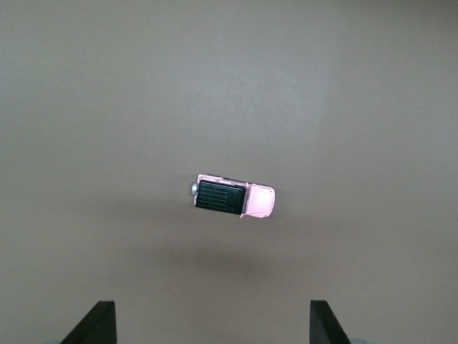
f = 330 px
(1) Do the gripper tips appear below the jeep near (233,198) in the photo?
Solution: Yes.
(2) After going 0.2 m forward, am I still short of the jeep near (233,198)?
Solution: Yes.
